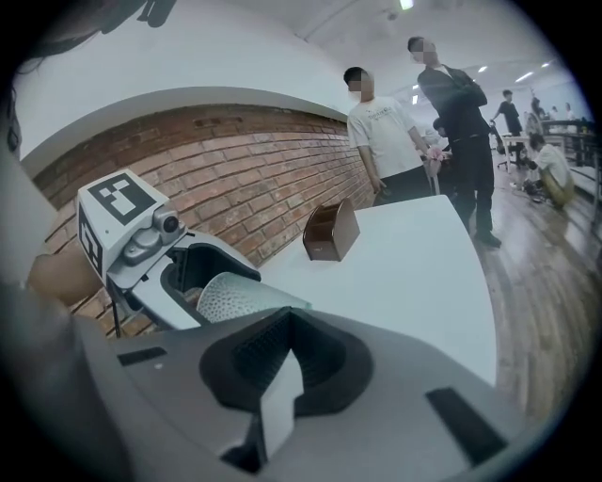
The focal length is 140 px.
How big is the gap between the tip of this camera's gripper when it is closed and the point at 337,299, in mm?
166

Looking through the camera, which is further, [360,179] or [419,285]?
[360,179]

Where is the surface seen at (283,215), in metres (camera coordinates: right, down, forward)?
(-0.052, -0.116, 0.627)

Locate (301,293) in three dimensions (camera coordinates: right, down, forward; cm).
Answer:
(1.4, 11.5, 30.0)

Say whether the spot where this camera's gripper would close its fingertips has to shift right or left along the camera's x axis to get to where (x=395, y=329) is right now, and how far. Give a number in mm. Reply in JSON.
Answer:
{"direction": "right", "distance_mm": 137}

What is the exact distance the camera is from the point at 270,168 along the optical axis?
0.60 metres

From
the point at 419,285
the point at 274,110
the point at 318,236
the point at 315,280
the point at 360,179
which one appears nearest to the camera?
the point at 419,285

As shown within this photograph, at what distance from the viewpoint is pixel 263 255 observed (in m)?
0.55

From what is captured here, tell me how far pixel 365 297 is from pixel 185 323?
243 mm

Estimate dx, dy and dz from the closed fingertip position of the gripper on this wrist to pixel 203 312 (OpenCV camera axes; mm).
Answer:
(-83, 17, 10)

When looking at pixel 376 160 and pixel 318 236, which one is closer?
pixel 318 236

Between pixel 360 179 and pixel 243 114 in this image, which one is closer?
pixel 243 114

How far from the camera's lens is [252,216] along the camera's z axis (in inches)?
20.81

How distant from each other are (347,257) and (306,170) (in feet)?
1.98

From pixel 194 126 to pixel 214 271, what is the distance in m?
0.58

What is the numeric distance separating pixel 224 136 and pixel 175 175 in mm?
257

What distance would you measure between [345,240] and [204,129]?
0.64 metres

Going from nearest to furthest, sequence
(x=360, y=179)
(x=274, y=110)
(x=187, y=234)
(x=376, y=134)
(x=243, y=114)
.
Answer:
1. (x=187, y=234)
2. (x=243, y=114)
3. (x=274, y=110)
4. (x=376, y=134)
5. (x=360, y=179)

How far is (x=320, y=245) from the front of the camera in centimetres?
35.2

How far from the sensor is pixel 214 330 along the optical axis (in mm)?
62

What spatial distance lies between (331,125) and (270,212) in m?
1.07

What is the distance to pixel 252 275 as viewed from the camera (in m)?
0.17

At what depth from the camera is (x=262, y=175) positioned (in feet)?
1.87

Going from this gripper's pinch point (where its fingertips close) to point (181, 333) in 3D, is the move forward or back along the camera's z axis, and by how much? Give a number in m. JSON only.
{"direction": "back", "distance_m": 0.057}

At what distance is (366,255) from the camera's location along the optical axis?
31.2 centimetres

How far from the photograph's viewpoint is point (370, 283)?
235 millimetres

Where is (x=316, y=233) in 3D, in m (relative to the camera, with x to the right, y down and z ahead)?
(0.056, -0.019, 0.368)
